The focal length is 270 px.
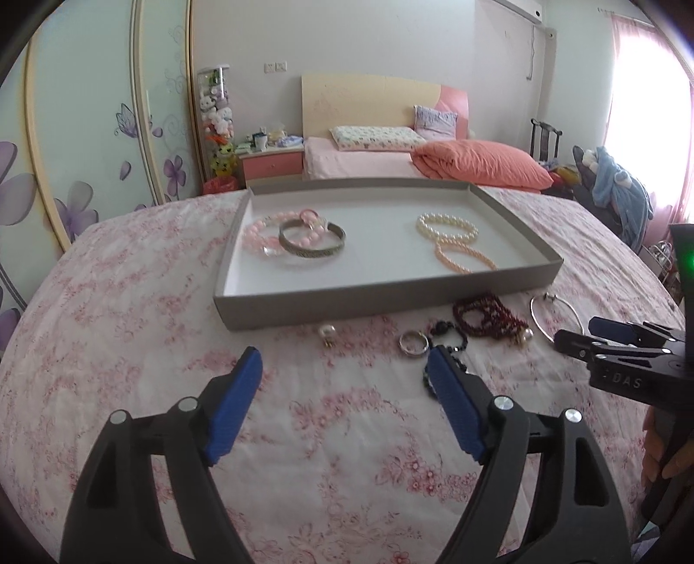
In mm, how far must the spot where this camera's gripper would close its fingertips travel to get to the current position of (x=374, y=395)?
44

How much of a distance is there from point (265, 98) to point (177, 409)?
2.240m

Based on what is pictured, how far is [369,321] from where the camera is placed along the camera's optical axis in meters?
0.197

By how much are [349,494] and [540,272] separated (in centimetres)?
24.3

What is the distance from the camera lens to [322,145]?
67.38 inches

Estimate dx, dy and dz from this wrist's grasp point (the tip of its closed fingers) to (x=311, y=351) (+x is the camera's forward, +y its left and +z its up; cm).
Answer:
(4.5, 2.3, -1.1)

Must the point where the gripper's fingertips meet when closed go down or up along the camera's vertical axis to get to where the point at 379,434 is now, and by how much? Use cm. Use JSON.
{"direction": "down", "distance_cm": 5.1}

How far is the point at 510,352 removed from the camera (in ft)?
0.564

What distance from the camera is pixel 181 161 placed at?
57.41 inches

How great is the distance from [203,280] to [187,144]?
1966mm

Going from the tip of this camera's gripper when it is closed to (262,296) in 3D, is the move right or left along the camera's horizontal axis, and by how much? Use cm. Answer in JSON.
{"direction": "left", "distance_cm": 5.3}

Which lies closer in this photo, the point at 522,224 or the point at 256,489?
the point at 256,489

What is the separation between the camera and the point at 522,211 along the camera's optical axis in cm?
37.4

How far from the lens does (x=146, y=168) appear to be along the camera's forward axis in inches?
40.72

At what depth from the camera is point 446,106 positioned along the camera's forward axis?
1847 millimetres

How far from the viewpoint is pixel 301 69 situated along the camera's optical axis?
60.94 inches

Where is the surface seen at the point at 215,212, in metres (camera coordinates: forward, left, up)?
(0.334, 0.184, 0.100)

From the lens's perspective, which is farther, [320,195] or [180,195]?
[180,195]

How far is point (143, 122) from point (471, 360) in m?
1.611

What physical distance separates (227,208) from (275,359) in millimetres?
259

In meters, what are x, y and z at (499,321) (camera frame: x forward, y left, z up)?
(0.187, -0.123, -0.030)

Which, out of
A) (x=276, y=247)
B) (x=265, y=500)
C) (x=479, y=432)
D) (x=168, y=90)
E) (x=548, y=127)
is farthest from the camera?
(x=548, y=127)

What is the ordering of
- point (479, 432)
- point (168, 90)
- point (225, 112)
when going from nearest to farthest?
point (479, 432)
point (168, 90)
point (225, 112)

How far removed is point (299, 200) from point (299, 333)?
204 mm

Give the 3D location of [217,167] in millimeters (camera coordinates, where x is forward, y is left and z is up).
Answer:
(1739, 982, 890)

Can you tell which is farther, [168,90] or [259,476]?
[168,90]

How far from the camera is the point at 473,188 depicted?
1.157 feet
